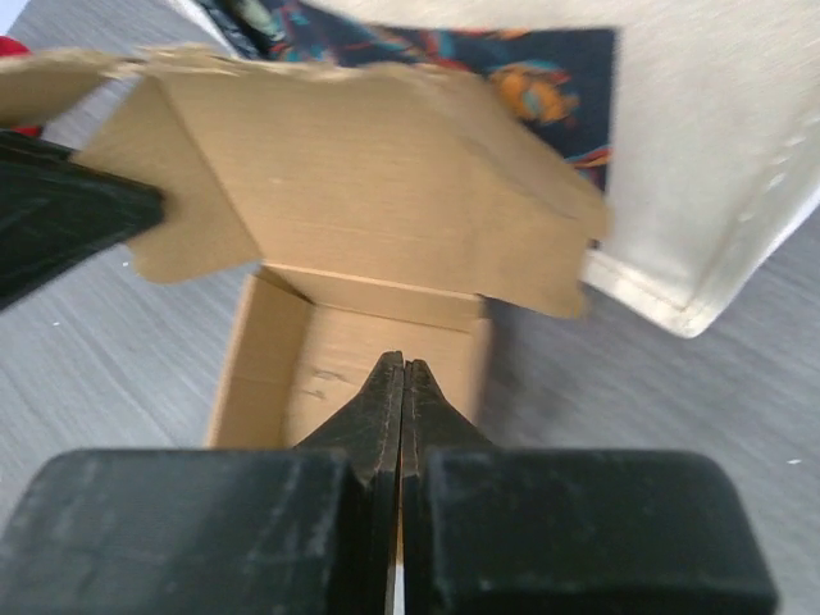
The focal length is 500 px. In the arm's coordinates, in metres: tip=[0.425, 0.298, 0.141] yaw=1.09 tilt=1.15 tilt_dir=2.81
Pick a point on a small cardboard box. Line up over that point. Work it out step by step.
Small cardboard box: pixel (391, 199)
Going straight down, the gripper lands at: (478, 396)
Gap right in the picture ≈ -0.007 m
Gap up in the picture ≈ 0.058 m
Picture right, in the arm's axes = (cos(yaw), sin(yaw)) = (cos(1.09), sin(1.09)) = (0.462, 0.887)
Picture up, in the arm's axes = (-sin(yaw), cos(yaw)) = (-0.887, 0.462)
Move = gap right × picture right + gap up × picture up = -0.007 × (0.462, 0.887) + 0.058 × (-0.887, 0.462) = (-0.055, 0.021) m
Target = tip + move = (0.425, 0.298) + (-0.055, 0.021) = (0.370, 0.319) m
Length of the move = √((-0.055)² + 0.021²) = 0.059 m
Lined up to begin with (within 0.02 m)? 0.059 ≥ 0.02, so no
